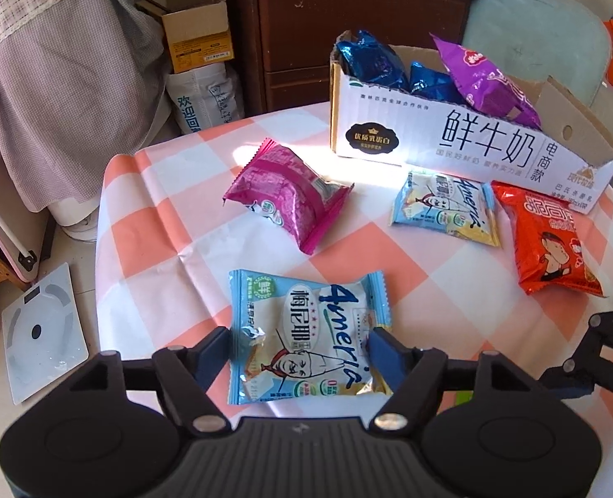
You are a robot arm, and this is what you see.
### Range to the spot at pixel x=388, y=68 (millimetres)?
The spot at pixel x=388, y=68 sits about 228 mm away.

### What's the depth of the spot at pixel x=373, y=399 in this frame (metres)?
0.142 m, roughly.

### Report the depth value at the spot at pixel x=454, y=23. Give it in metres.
0.463 m.

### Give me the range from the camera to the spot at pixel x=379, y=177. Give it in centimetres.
The depth is 23.9 cm.

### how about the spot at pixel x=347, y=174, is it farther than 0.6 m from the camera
Nope.

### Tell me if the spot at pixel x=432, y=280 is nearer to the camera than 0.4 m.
Yep.

